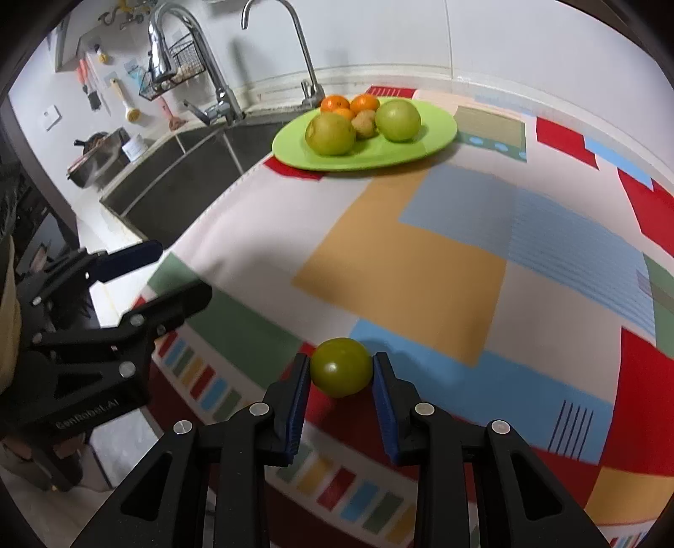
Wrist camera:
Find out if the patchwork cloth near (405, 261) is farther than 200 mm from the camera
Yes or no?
no
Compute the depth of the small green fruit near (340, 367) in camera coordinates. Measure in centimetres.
11.2 cm
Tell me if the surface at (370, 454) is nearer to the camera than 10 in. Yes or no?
yes
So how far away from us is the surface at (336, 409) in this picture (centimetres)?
12.7 cm
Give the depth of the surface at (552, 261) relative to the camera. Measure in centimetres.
14.3 cm
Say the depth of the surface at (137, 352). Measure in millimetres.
79 mm
